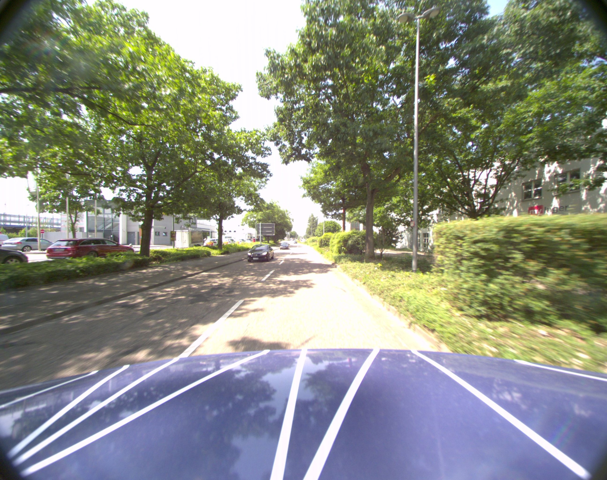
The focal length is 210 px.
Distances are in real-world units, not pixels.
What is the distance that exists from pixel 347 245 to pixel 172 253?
13503 mm

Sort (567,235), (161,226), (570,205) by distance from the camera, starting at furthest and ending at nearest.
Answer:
(161,226)
(570,205)
(567,235)

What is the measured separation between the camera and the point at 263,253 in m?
16.4

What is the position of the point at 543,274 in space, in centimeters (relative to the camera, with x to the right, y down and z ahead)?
(289, 39, 258)

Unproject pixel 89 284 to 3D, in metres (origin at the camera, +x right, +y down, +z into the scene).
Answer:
(-7.89, 1.53, 7.82)

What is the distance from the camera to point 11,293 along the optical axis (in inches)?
243

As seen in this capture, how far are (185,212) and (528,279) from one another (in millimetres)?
18634

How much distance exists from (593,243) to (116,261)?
14484 mm

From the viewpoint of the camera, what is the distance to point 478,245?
115 inches

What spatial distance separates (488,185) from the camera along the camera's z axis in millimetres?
23411

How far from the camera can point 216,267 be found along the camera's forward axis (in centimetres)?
1314

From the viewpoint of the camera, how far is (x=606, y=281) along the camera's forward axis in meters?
2.41

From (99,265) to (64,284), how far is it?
1.51 m

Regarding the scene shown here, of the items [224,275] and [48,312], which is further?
[224,275]

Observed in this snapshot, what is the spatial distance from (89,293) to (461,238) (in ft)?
32.2

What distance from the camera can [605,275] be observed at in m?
2.47

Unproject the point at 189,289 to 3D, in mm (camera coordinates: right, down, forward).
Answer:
(-4270, 1735, 7918)

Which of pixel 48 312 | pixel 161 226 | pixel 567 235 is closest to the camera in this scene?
pixel 567 235

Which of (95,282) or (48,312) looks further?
(95,282)

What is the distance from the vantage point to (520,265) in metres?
3.03

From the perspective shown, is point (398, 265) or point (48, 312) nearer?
point (48, 312)

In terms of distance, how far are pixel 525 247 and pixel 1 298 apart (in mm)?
11481

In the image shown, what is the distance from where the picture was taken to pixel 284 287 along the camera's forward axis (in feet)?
25.4
